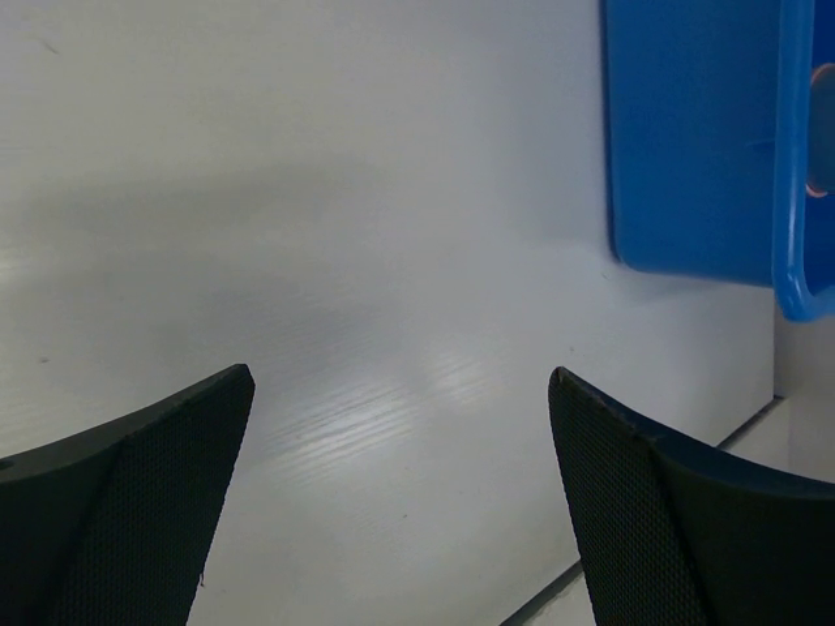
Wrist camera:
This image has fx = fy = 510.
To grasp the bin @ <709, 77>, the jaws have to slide right.
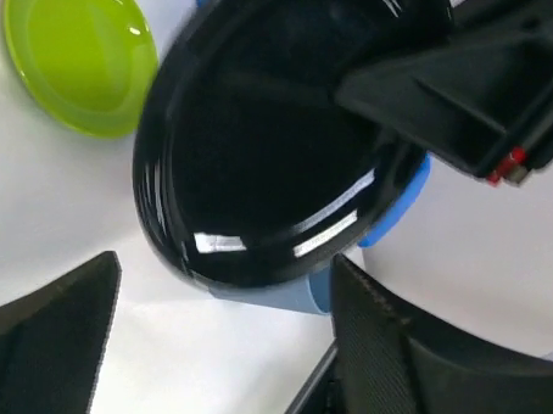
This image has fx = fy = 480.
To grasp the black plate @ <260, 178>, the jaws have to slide right.
